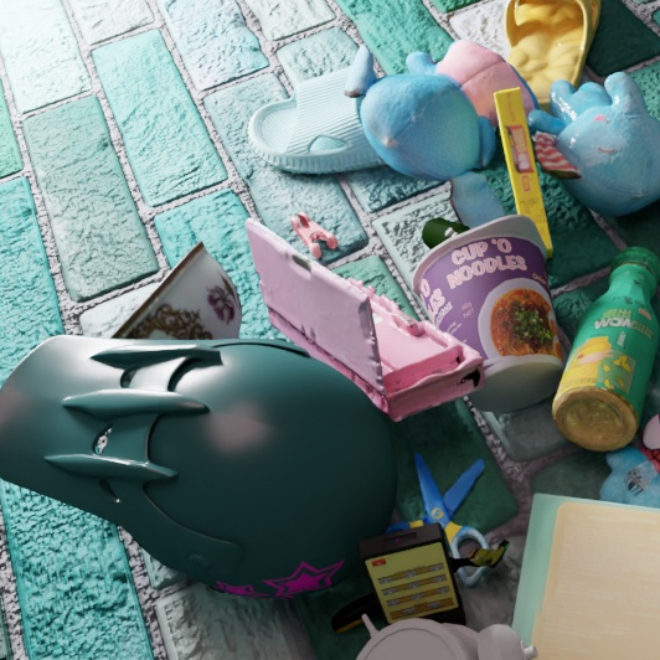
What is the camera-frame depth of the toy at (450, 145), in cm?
111.8
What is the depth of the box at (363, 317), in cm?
93.4
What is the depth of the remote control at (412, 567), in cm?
79.1
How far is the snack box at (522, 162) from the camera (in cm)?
104.7
